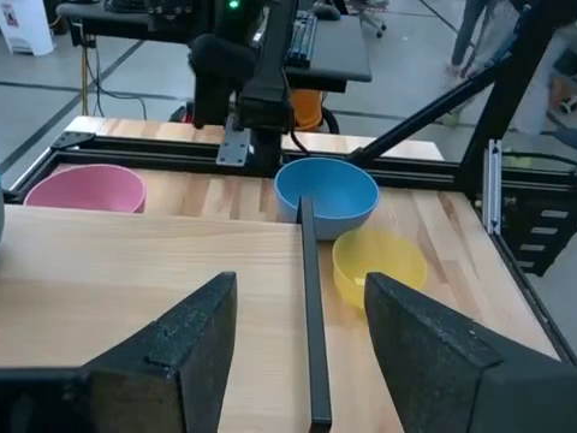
(1) what is distance of the spot at column 249, row 391 to the camera
Reply in plain English.
Solution: Somewhere near 24.0cm.
(2) Nearer to camera: the spot at column 406, row 381, or the spot at column 361, row 110? Reply in plain English.
Solution: Closer: the spot at column 406, row 381
(3) dist the spot at column 249, row 391 to the spot at column 43, row 171? Reply in plain English.
Solution: Close to 56.7cm.
